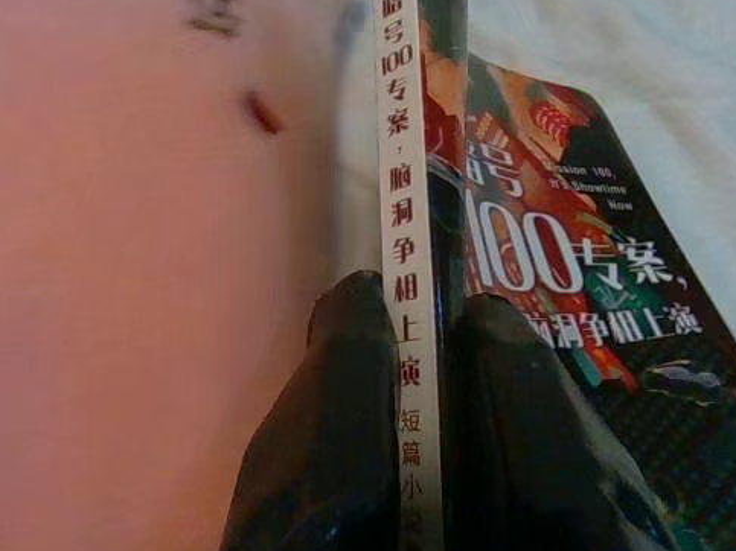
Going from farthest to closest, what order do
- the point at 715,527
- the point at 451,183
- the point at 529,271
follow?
1. the point at 529,271
2. the point at 715,527
3. the point at 451,183

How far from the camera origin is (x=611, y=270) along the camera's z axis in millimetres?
187

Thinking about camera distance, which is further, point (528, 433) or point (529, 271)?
point (529, 271)

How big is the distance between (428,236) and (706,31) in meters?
0.235

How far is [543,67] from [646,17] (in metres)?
0.057

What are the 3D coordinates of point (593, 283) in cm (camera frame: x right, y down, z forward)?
(6.7, 0.2, 18.4)

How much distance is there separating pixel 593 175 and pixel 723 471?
0.098 meters

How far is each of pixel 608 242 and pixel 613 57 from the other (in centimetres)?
10.2

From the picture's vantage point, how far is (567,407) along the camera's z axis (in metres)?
0.066

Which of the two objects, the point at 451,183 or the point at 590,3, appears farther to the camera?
the point at 590,3

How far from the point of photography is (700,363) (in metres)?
0.173

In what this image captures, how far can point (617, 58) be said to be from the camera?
25.0cm

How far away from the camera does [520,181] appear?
0.198m

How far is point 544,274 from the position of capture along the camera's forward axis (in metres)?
0.182

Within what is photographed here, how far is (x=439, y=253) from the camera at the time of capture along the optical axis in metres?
0.088

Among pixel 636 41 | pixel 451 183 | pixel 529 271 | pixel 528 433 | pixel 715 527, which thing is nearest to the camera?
pixel 528 433

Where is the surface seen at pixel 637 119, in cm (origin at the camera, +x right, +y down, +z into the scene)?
(10.1, -5.8, 22.8)

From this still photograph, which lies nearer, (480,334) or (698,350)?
(480,334)

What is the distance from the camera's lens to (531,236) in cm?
18.7

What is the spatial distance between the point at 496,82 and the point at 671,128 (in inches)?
2.62

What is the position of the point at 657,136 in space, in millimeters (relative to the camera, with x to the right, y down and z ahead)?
(105, -51, 223)

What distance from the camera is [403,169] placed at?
94mm

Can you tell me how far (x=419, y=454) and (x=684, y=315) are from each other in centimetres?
13.5
